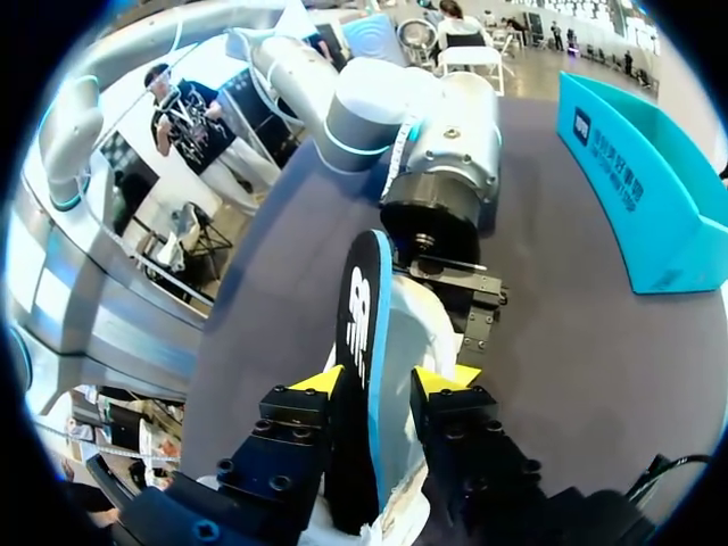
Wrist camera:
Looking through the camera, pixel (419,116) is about 20.4 centimeters away.
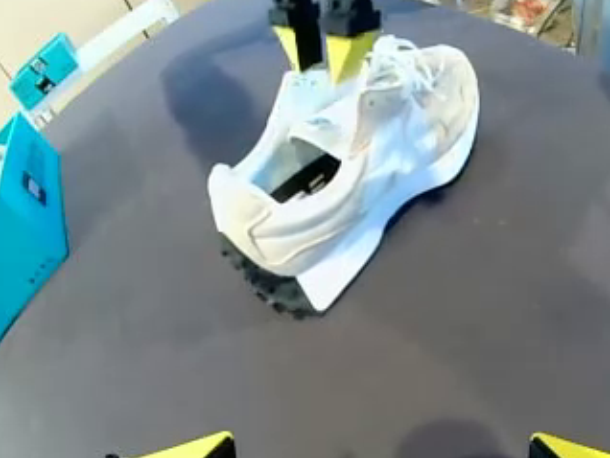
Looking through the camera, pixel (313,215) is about 25.2 centimeters away.
